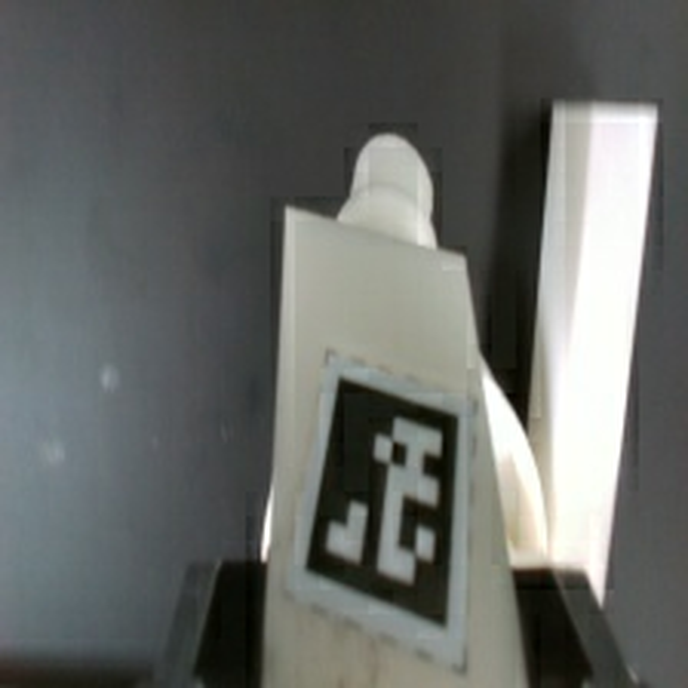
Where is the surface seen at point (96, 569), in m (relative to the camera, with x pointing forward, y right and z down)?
(0.204, -0.105, 0.055)

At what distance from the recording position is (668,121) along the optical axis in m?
0.18

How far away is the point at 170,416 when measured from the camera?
0.637ft

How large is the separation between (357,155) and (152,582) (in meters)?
0.13

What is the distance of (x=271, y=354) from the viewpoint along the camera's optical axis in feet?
0.63

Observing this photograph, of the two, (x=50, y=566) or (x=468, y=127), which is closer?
(x=468, y=127)

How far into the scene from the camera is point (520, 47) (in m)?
0.17

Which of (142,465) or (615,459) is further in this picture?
(142,465)

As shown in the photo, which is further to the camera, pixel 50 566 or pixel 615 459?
pixel 50 566

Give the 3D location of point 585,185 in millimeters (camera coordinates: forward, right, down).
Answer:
(156, 75, -27)

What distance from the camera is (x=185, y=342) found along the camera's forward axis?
190mm

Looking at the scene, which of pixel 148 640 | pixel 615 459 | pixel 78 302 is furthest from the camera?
pixel 148 640

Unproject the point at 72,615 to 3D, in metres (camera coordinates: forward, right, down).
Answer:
(0.207, -0.118, 0.066)

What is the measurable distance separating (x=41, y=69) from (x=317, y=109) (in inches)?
3.90

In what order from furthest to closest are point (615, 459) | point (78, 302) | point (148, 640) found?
point (148, 640), point (78, 302), point (615, 459)

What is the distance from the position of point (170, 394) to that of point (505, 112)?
142 millimetres

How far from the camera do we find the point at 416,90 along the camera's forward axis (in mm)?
177

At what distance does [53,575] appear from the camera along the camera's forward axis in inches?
8.03

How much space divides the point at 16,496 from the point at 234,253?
0.11m

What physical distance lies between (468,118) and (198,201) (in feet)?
0.33

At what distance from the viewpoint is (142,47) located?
0.17 m

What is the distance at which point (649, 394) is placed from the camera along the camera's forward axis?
0.20 m

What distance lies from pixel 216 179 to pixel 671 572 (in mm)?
210
